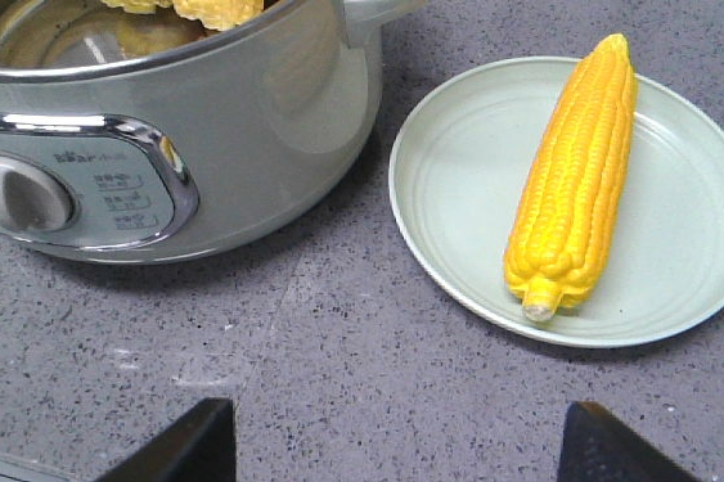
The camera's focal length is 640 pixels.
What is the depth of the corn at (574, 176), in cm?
31.7
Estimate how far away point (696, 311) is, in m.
0.311
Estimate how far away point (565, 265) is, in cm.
29.6
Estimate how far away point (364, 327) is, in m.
0.328
